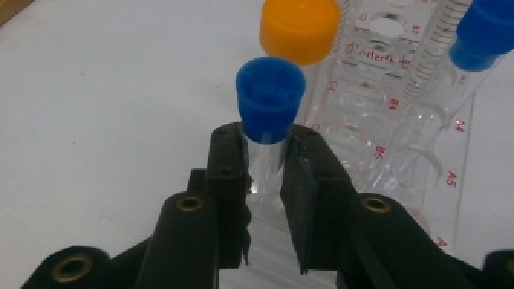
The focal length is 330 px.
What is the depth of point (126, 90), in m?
0.24
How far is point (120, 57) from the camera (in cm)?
25.9
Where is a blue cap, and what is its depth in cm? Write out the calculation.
Location: (270, 78)
Opposite edges: (237, 100), (300, 100)
Span in the image = 300 - 237 = 63 px
Actual span ≈ 1.4 cm
Depth = focal length * actual span / span in the image = 330 * 1.4 / 63 = 7.3 cm
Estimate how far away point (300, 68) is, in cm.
7.6
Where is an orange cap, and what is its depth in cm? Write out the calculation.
Location: (299, 19)
Opposite edges: (262, 14), (334, 34)
Span in the image = sqrt((334 - 262)^2 + (34 - 14)^2) = 75 px
Actual span ≈ 2.0 cm
Depth = focal length * actual span / span in the image = 330 * 2.0 / 75 = 8.8 cm
